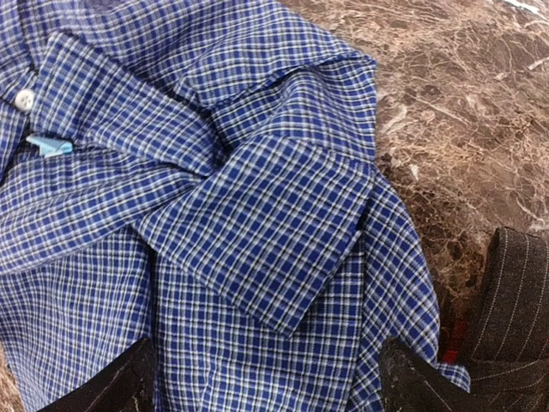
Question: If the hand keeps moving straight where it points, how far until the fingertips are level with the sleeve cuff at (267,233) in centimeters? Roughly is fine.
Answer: 4 centimeters.

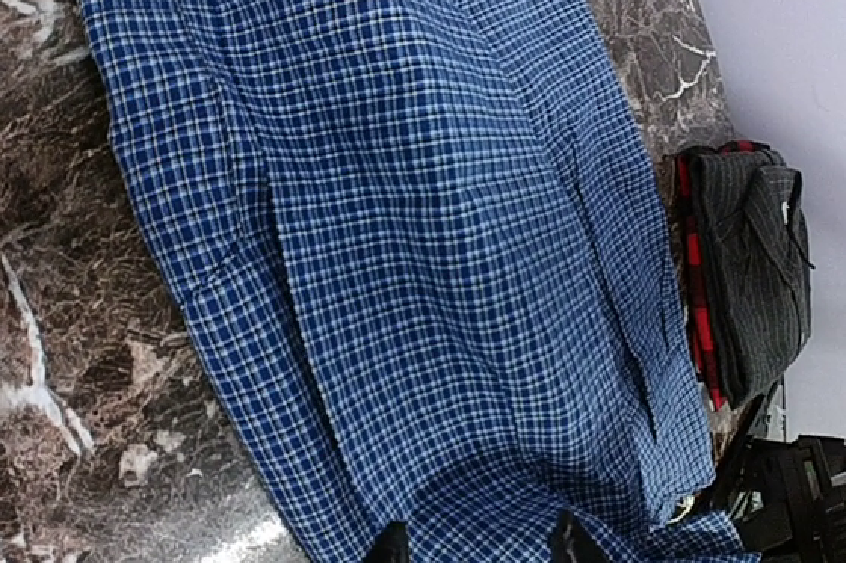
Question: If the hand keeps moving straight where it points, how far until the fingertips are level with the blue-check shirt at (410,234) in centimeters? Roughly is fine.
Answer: 12 centimeters.

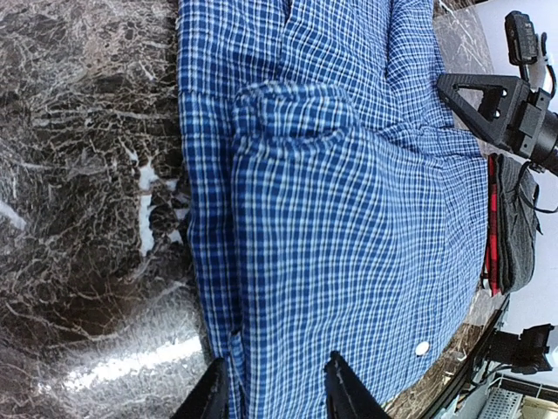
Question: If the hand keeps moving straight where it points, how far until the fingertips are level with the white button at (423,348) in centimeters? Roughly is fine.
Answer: 8 centimeters.

